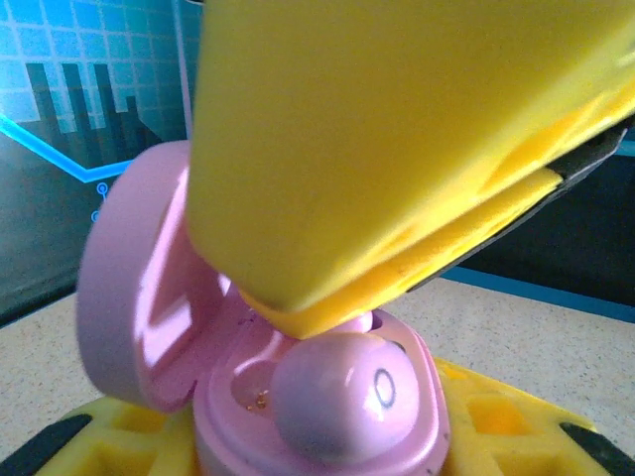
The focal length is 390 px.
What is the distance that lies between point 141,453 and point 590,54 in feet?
0.237

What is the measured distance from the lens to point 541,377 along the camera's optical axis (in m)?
0.400

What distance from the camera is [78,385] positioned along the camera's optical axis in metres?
0.383

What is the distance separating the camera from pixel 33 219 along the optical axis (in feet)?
1.637

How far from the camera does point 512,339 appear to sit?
45.7 centimetres

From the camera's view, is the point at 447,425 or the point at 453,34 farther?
the point at 447,425

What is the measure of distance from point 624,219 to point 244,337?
2.003ft

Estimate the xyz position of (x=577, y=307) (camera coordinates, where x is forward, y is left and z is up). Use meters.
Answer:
(0.543, -0.370, -0.100)

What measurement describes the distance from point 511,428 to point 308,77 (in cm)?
7.1

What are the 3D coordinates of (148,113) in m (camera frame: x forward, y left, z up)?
(0.618, 0.272, 0.199)

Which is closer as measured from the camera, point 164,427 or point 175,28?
point 164,427

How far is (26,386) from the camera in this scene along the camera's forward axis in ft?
1.249

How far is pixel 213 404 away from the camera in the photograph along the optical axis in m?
0.060

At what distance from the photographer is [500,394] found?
7.2cm

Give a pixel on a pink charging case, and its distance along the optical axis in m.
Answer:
(129, 298), 0.047 m

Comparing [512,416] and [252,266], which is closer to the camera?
[252,266]

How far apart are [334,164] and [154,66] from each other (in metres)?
0.688

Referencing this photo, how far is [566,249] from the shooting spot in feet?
1.821
